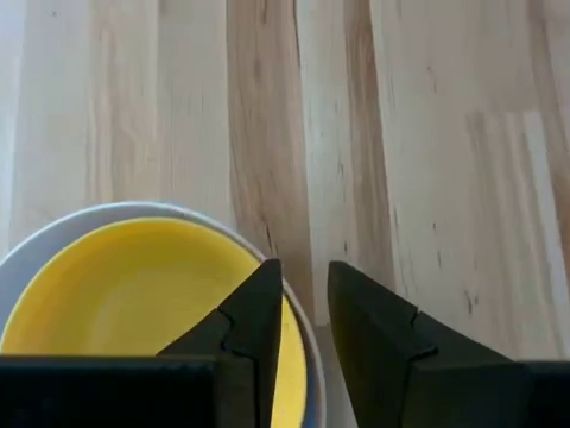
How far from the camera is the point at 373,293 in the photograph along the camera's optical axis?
8.3cm

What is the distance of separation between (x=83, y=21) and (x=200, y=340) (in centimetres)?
26.2

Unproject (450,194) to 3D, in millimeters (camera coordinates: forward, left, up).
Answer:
(213, -91, 11)

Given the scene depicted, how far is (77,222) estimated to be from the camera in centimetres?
16.1

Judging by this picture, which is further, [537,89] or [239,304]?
[537,89]

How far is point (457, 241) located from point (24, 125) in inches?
10.51

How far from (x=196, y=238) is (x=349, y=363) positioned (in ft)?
0.309

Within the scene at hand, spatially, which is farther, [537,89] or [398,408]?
[537,89]

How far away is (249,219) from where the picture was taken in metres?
0.217

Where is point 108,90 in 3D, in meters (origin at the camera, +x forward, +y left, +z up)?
(0.236, 0.110, 0.076)

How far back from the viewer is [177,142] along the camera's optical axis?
227 millimetres

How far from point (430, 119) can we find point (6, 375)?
0.745 ft

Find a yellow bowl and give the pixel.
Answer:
(133, 302)

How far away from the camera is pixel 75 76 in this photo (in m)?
0.239

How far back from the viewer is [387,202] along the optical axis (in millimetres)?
214

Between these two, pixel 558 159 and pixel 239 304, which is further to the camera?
pixel 558 159

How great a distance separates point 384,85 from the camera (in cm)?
22.7

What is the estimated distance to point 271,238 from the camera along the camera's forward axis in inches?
8.43
